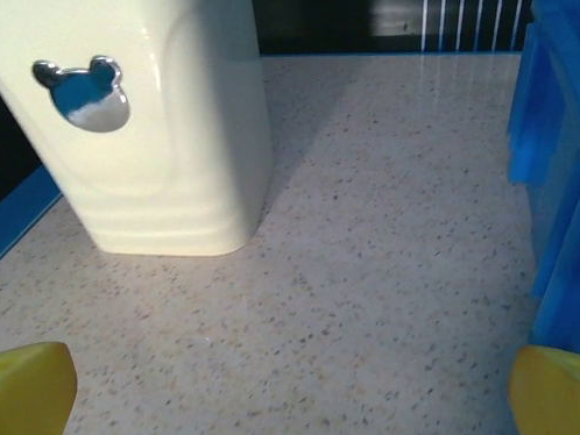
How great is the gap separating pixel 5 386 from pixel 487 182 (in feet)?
1.000

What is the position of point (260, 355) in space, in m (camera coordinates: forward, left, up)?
(0.235, 0.015, -0.071)

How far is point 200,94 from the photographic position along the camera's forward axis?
225 millimetres

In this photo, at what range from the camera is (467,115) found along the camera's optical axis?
14.92 inches

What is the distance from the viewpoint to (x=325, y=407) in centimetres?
21.0

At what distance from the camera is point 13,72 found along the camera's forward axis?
0.219 metres

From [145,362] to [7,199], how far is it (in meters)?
0.241

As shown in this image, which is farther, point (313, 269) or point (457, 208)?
point (457, 208)

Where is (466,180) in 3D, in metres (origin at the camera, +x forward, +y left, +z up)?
(0.316, -0.123, 0.026)

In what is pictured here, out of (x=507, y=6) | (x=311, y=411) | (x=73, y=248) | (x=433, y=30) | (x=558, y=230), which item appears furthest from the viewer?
(x=433, y=30)

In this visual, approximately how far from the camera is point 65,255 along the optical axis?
12.39 inches

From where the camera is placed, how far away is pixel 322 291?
0.261 m

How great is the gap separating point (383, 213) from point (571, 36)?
0.142 meters

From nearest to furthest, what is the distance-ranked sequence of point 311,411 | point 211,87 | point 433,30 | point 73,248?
point 311,411 → point 211,87 → point 73,248 → point 433,30

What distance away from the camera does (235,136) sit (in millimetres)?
268

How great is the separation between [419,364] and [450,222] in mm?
104

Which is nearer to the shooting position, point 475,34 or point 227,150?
point 227,150

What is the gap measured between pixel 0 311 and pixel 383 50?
18.04 inches

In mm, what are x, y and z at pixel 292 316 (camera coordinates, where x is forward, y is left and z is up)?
(250, -1, -54)

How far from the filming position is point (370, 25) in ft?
1.678

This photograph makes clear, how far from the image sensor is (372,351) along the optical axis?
228 millimetres

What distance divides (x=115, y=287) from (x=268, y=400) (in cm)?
12.8

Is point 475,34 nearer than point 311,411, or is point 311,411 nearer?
point 311,411
